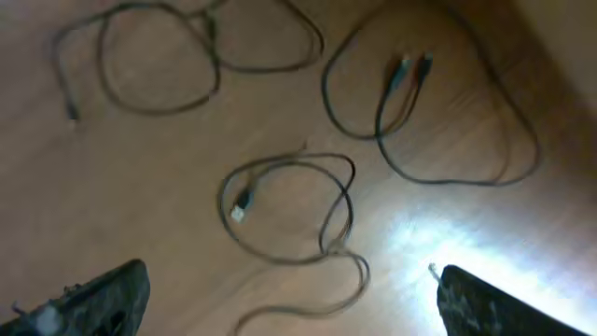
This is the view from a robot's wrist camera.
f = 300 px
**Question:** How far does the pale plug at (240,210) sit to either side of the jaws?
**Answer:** left: 2.6 in

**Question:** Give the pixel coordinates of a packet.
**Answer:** I can't see the packet here.

